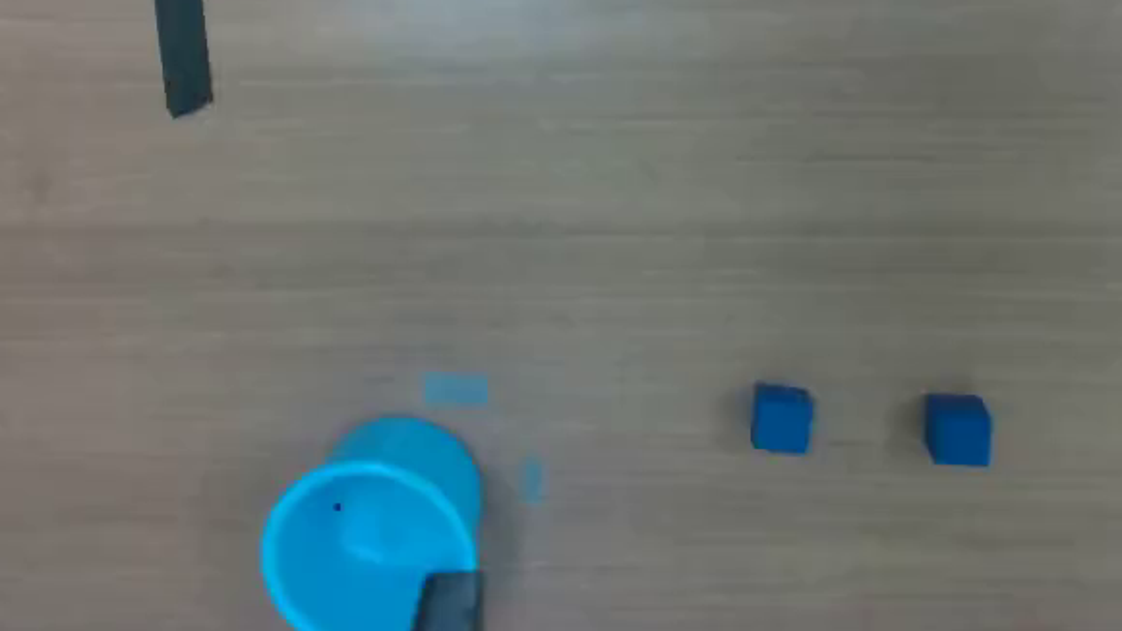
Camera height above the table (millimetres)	557
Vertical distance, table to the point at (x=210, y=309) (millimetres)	0
